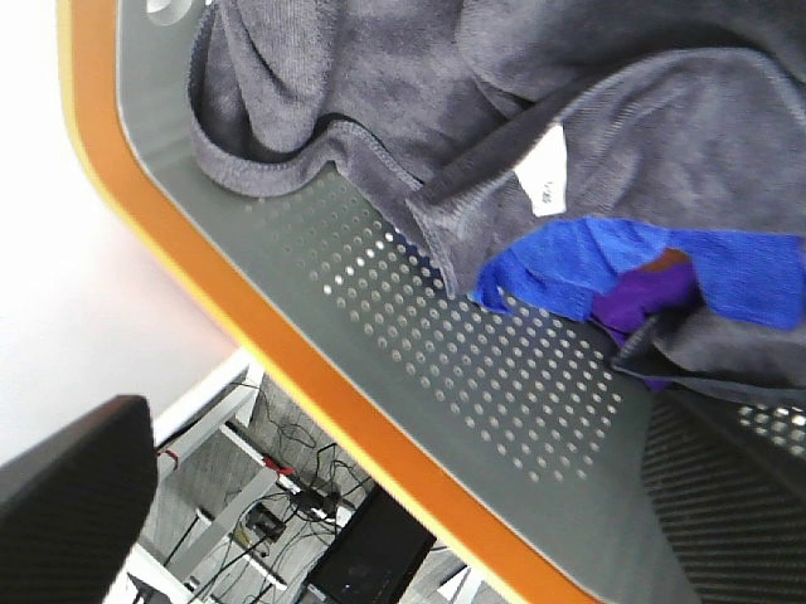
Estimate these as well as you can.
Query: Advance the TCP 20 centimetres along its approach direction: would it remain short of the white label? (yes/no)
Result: No.
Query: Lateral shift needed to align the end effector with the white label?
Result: Right by 6.1 centimetres.
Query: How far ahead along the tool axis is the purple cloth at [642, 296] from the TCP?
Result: 23.0 centimetres.
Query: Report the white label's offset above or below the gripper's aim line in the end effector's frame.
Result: Up by 1.9 centimetres.
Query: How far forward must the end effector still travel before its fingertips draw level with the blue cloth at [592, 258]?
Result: 20.8 centimetres.
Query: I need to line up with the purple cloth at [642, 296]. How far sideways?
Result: Right by 14.4 centimetres.
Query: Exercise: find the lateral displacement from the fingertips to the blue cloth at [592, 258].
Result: Right by 10.4 centimetres.
